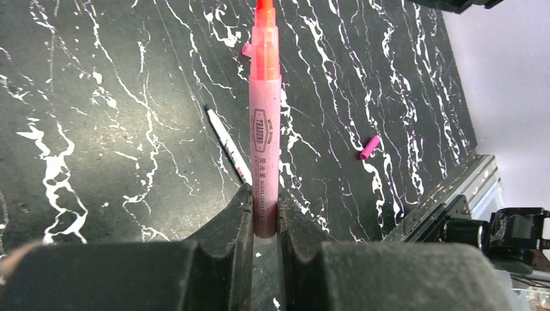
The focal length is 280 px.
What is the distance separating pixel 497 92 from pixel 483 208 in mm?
253

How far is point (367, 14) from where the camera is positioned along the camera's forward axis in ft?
1.423

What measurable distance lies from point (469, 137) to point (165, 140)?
2.096ft

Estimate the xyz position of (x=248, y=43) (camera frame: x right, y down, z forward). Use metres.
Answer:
(-0.024, -0.124, 0.302)

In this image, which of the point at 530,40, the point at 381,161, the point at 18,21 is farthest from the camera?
the point at 530,40

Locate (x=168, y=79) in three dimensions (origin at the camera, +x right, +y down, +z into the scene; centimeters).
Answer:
(-9.2, -7.2, 25.4)

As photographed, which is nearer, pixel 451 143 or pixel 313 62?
pixel 313 62

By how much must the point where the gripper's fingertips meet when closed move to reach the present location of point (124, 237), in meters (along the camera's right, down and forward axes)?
(-0.114, 0.046, 0.075)

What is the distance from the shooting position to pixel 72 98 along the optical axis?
8.34 inches

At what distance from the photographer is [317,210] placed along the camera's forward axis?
13.42 inches

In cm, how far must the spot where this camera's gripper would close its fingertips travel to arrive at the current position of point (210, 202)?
13.2

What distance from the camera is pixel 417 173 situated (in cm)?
47.5

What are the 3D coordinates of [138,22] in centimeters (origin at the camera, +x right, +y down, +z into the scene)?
(-11.5, -11.9, 24.3)

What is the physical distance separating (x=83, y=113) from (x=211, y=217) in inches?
5.38

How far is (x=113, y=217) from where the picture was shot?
0.724ft

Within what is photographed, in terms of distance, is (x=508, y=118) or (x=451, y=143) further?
(x=508, y=118)

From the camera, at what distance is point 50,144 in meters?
0.202

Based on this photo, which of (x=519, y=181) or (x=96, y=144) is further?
(x=519, y=181)

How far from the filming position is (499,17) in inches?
21.44

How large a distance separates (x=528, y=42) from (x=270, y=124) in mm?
687

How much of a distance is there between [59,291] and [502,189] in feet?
2.828

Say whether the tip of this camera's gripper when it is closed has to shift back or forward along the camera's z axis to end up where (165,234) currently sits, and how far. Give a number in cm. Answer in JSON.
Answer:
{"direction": "forward", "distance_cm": 9.2}

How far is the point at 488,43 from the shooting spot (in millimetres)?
572

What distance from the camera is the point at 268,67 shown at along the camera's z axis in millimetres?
86

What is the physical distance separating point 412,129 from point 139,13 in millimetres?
434

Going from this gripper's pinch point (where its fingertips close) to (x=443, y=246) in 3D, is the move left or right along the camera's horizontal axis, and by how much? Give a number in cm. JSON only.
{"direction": "right", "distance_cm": 2.3}

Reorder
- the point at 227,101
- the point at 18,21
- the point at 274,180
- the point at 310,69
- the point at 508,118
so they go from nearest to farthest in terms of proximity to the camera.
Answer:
the point at 274,180, the point at 18,21, the point at 227,101, the point at 310,69, the point at 508,118
